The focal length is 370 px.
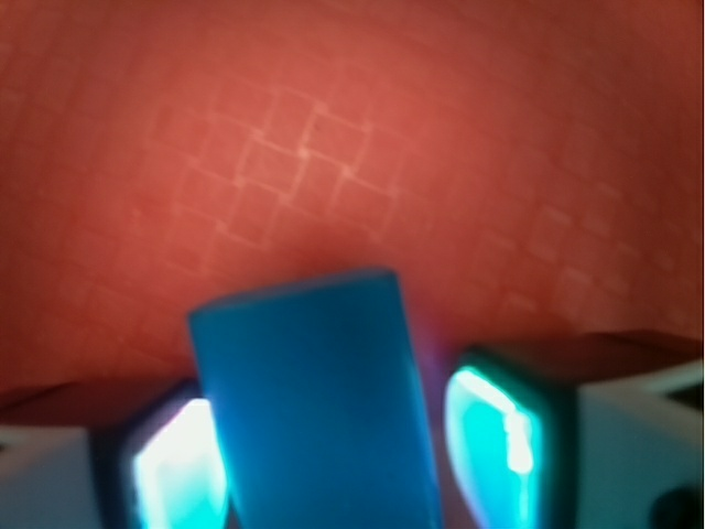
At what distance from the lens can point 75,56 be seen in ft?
0.216

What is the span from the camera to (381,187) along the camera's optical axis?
0.234ft

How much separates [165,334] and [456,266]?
5.9 cm

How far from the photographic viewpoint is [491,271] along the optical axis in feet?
0.241

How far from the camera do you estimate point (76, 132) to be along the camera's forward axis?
0.067 m

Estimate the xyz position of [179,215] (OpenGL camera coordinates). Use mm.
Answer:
(-30, 10, -69)

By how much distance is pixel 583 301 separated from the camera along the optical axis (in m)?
0.075

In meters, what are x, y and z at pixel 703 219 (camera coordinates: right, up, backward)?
(0.087, 0.012, -0.076)

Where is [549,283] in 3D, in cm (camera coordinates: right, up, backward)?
(4.5, -0.3, -7.4)

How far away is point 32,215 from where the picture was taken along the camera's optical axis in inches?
2.64

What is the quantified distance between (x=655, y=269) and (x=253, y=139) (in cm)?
9.1

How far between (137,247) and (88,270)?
1.1 centimetres

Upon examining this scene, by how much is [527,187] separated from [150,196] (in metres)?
0.075

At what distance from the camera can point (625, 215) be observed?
0.075m

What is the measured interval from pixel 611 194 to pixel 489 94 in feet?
0.112

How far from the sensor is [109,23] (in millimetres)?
66

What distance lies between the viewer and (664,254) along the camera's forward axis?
0.076 meters

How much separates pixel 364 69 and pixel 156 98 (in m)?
0.040
